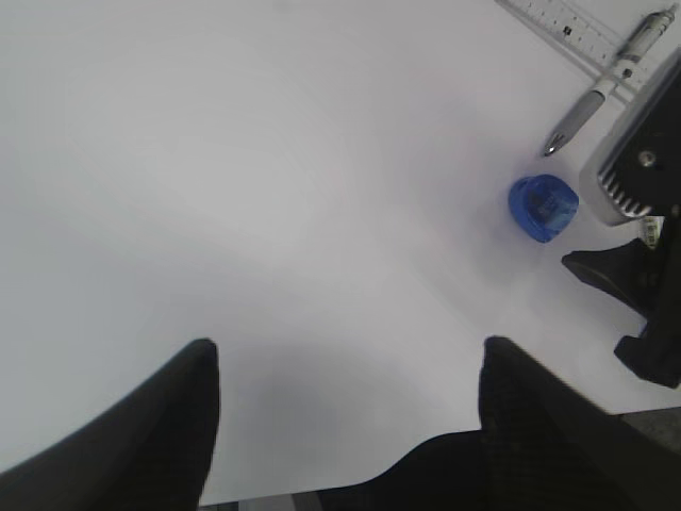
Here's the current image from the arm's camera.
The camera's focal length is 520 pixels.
Operator: gripper aperture needed for the sharpener?
A. 40 millimetres B. 20 millimetres C. 57 millimetres D. 29 millimetres
Robot: A. 40 millimetres
Operator: depth of the sharpener
A. 204 millimetres B. 83 millimetres C. 320 millimetres D. 130 millimetres
Robot: C. 320 millimetres
